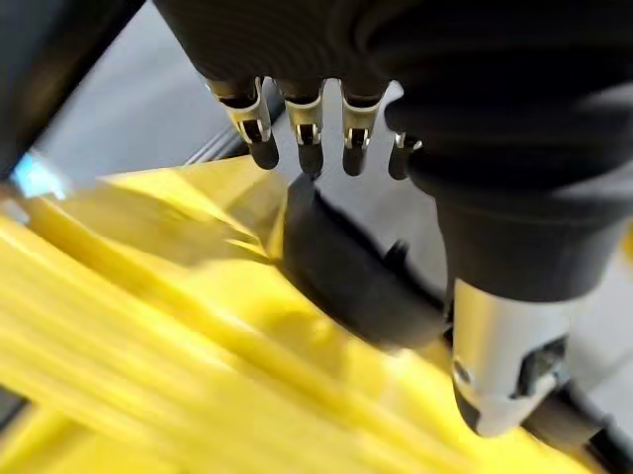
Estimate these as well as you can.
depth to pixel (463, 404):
8.2 cm.
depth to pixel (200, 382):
14.5 cm.
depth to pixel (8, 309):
12.6 cm.
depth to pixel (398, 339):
20.4 cm.
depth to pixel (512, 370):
7.4 cm.
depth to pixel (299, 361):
12.9 cm.
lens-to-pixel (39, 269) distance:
13.4 cm.
